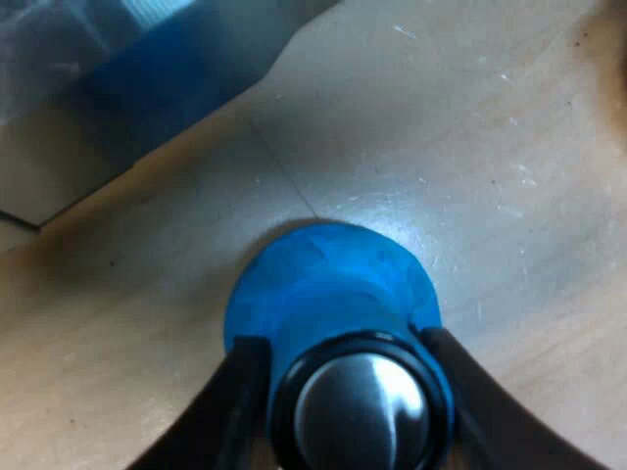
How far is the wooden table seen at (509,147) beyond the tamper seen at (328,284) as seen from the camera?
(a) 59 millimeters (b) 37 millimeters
b
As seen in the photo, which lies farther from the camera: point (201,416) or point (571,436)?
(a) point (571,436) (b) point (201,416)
a
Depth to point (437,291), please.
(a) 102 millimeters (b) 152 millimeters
b
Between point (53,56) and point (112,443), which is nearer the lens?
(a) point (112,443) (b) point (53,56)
b
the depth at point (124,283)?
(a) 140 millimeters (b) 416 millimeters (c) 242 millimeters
a
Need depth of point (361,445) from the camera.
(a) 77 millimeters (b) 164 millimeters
a
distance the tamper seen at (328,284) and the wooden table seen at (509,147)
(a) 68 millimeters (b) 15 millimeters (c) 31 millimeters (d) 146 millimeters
a
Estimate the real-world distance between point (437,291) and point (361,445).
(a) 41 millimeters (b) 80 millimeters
b
